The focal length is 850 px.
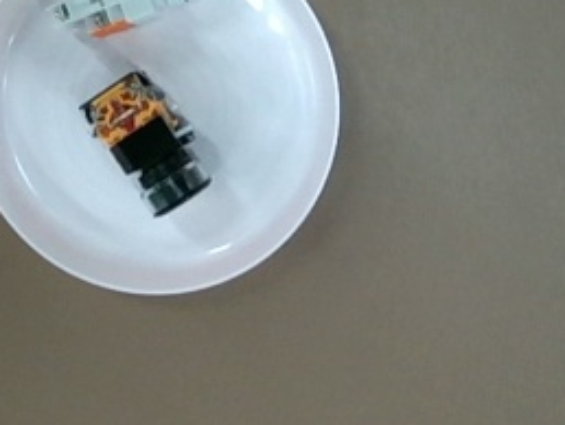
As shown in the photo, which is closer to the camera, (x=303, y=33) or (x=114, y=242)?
(x=303, y=33)

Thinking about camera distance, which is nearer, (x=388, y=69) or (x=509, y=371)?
(x=388, y=69)

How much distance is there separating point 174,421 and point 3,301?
112mm

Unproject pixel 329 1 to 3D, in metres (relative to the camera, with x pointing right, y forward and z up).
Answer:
(0.022, 0.411, 0.103)

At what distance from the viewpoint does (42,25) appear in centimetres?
40.8

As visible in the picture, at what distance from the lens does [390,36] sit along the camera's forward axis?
41.4 cm

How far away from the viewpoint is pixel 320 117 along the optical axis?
1.359ft

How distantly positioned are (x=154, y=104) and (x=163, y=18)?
4.6cm

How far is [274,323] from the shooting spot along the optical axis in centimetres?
44.6

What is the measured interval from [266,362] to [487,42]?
7.67 inches

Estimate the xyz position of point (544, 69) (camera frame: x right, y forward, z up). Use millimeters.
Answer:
(123, 417, 69)

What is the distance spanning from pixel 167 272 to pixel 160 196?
47 millimetres

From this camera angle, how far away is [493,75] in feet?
1.37

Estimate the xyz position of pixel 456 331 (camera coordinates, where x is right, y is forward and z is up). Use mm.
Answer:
(86, 446, -59)

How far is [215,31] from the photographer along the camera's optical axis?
41.0 cm

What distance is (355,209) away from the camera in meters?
0.43

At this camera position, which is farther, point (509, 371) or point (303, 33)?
point (509, 371)

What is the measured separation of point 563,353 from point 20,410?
0.28 metres

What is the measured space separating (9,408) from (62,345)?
0.160 ft

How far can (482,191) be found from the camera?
0.43 metres

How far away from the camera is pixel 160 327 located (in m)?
0.45
